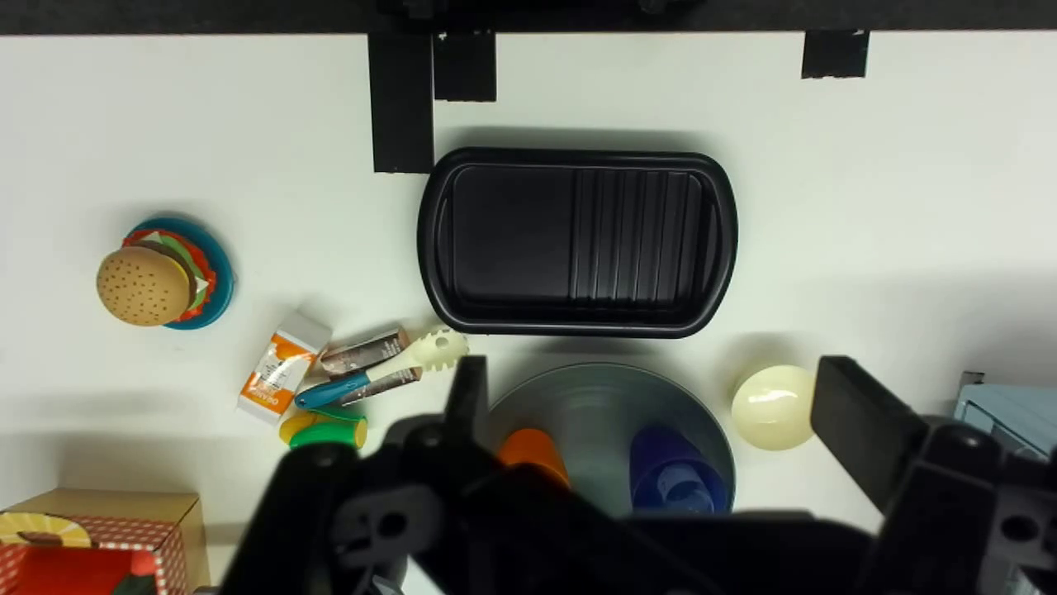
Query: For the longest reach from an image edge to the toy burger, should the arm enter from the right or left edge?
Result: Right
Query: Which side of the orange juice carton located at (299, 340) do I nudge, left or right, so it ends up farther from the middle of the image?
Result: Right
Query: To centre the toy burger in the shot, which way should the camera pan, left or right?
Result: Left
